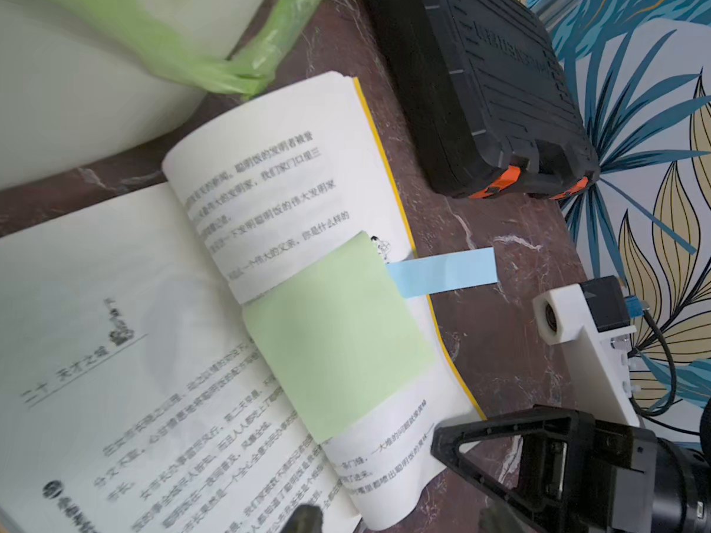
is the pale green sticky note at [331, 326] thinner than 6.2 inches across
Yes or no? Yes.
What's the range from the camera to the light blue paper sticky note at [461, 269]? 8.3 inches.
